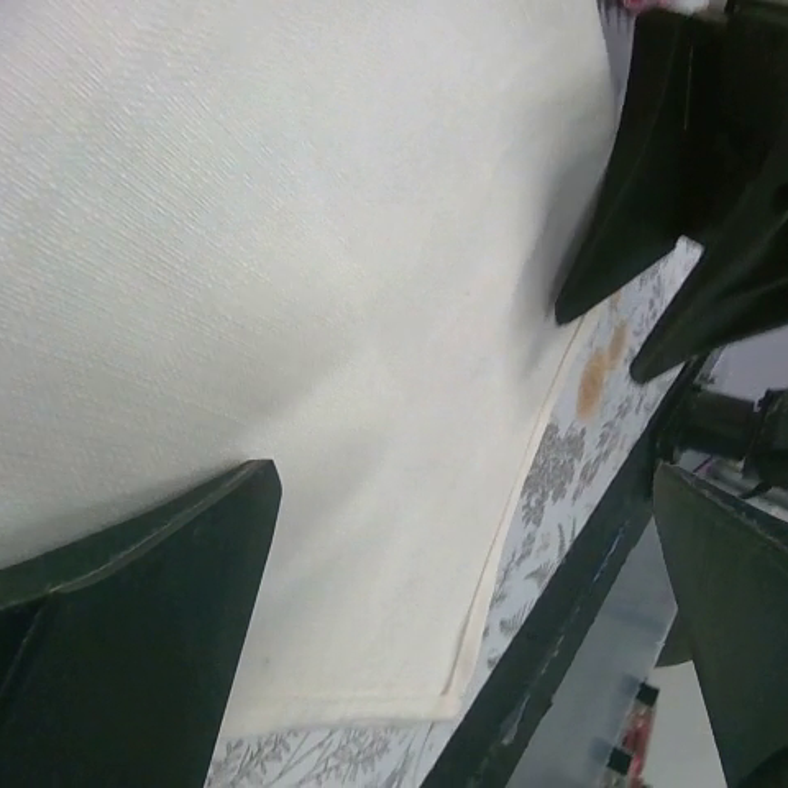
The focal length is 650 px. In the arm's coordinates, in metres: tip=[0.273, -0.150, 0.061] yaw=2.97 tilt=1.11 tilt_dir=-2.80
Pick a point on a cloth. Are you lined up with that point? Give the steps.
Cloth: pixel (265, 229)
Going straight down, the gripper lands at: (319, 434)
Error right in the picture: about -0.009 m
Error up in the picture: about 0.054 m
Picture right, in the arm's axes = (cos(yaw), sin(yaw)) = (cos(2.97), sin(2.97)) = (-0.985, 0.171)
Picture up, in the arm's axes = (-sin(yaw), cos(yaw)) = (-0.171, -0.985)
Move = error right * picture right + error up * picture up = -0.009 * (-0.985, 0.171) + 0.054 * (-0.171, -0.985) = (0.000, -0.055) m
Target = tip + move = (0.273, -0.150) + (0.000, -0.055) = (0.273, -0.205) m
Distance to move = sqrt(0.000^2 + (-0.055)^2) = 0.055 m
Lined up (within 0.02 m)? 0.055 >= 0.02, so no
